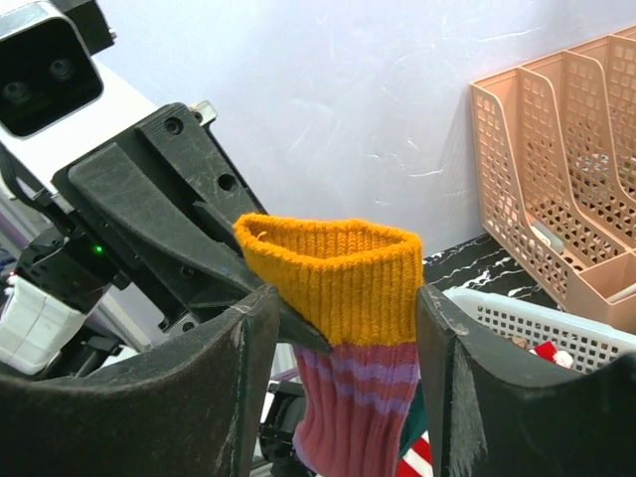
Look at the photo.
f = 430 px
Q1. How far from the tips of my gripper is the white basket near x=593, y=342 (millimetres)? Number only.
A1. 432

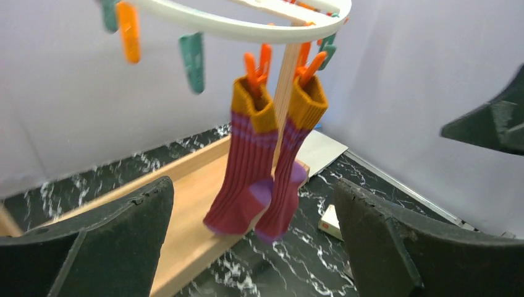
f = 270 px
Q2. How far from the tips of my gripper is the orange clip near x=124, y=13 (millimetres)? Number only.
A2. 223

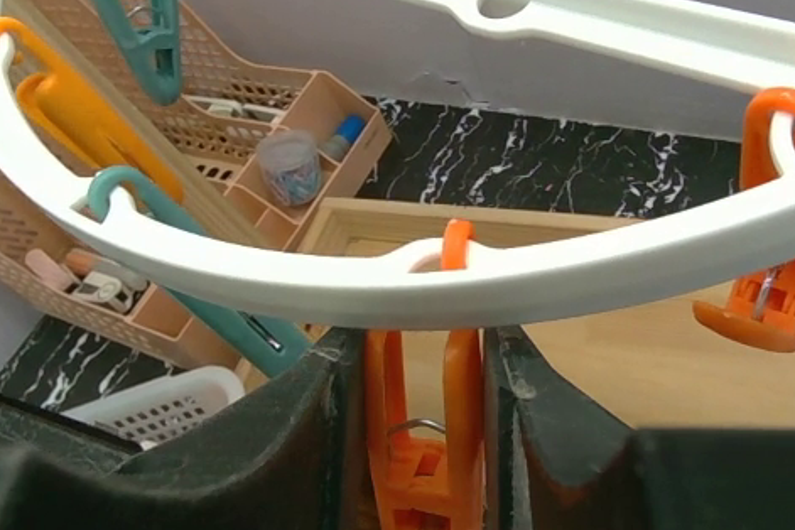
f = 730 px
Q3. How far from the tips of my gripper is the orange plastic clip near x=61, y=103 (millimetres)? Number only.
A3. 121

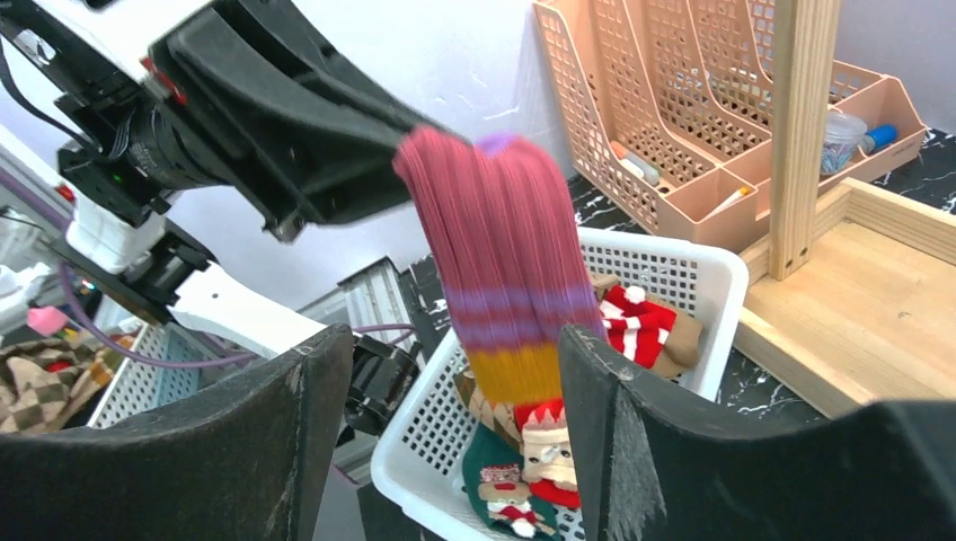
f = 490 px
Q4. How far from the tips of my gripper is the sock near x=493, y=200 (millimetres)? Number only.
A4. 62

